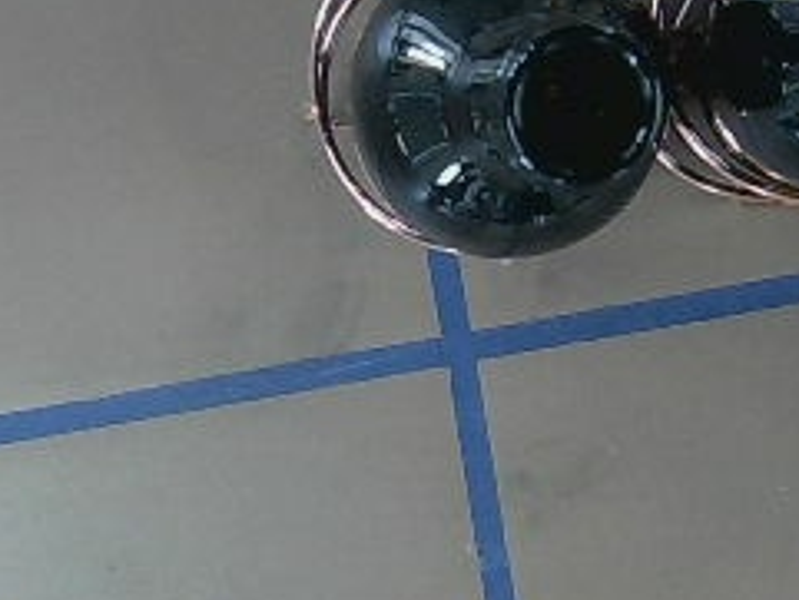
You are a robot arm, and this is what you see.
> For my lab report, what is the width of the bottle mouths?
2.3 centimeters
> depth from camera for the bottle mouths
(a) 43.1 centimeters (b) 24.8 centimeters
b
